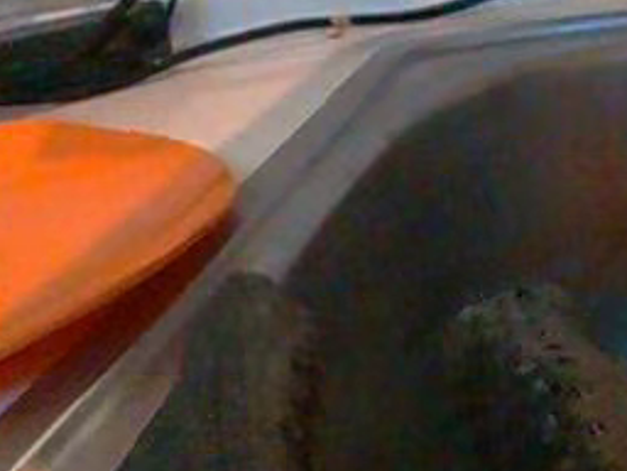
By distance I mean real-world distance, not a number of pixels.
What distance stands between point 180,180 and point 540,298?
9.46 inches

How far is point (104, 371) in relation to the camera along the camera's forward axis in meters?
0.226

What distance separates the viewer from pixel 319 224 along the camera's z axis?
0.305m

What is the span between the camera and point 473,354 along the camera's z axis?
0.092 metres

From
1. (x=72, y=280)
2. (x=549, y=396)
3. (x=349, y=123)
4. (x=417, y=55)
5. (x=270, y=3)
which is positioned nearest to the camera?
(x=549, y=396)

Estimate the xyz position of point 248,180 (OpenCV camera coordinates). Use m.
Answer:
(-0.022, -0.019, 0.339)

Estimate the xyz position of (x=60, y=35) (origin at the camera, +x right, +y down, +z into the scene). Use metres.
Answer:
(-0.139, -0.109, 0.540)

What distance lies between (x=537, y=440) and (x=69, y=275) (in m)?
0.203

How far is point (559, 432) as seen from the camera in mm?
74

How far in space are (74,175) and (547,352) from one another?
0.298 metres

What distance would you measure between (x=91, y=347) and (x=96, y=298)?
0.63 inches

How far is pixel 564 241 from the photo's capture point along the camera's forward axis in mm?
418

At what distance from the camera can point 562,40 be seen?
0.425 m

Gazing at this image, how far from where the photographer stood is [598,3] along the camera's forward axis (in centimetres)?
46.3

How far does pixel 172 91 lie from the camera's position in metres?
0.493

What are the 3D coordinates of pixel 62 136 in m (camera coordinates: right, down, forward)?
(-0.098, -0.039, 0.386)

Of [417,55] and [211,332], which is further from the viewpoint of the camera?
[417,55]

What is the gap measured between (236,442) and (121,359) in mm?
163

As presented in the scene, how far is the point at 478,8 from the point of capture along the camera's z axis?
19.82 inches

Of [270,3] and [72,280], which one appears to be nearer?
[72,280]

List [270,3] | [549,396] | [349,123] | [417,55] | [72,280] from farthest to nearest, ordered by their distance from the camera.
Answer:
[270,3] > [417,55] > [349,123] > [72,280] > [549,396]

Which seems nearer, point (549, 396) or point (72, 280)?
point (549, 396)

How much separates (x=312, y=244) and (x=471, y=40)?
19.6 cm
